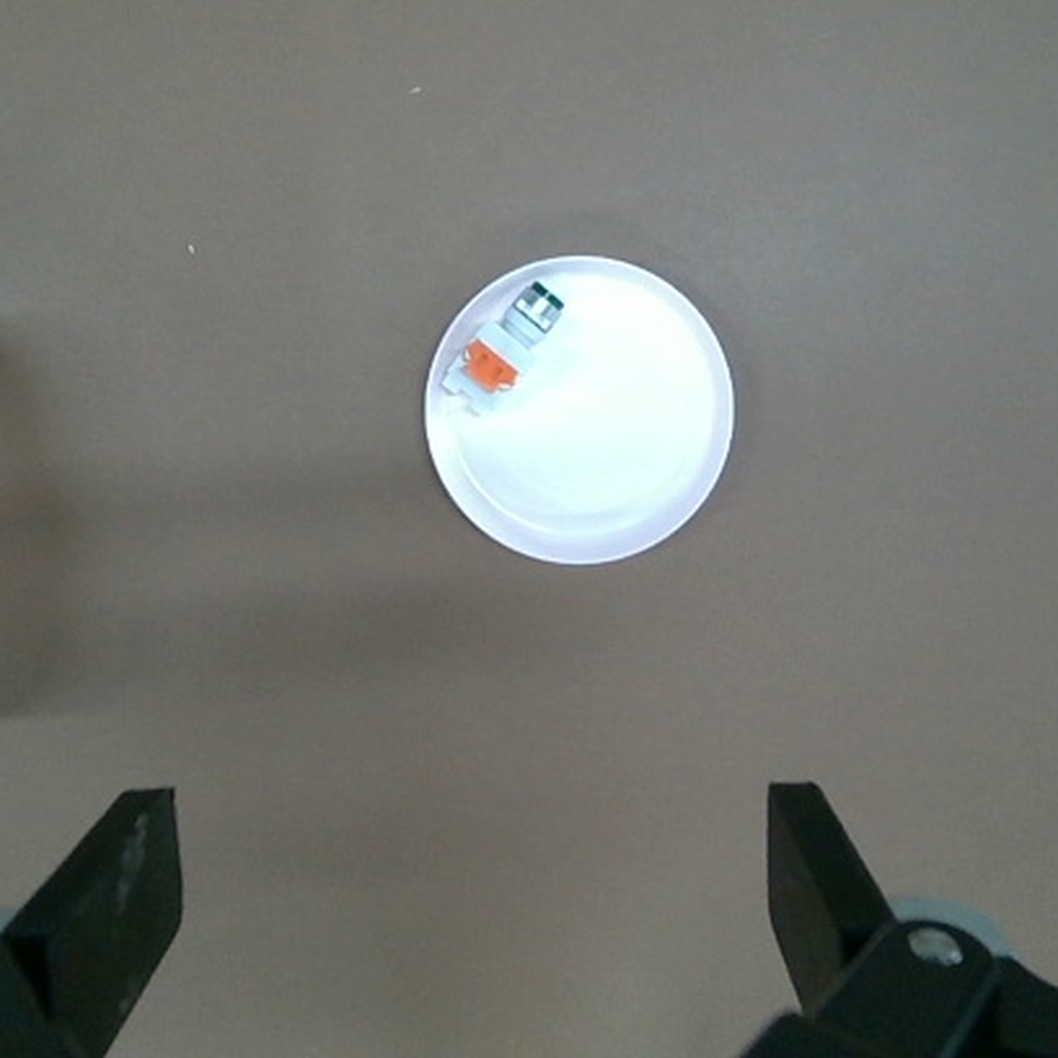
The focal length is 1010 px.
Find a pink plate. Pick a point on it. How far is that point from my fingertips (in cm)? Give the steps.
Where the fingertips would meet: at (473, 805), depth ≈ 16.4 cm
Pink plate: at (611, 464), depth ≈ 61.5 cm
Forward = object depth - fingertip depth = 61.5 - 16.4 = 45.1 cm
Right of the fingertips ≈ 5.5 cm
Down from the fingertips ≈ -4.6 cm
Straight-line distance = √(forward² + right² + down²) = √(45.1² + 5.5² + (-4.6)²) = 45.7 cm
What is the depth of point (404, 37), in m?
0.599
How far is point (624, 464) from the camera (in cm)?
61.5
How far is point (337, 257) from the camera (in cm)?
61.2
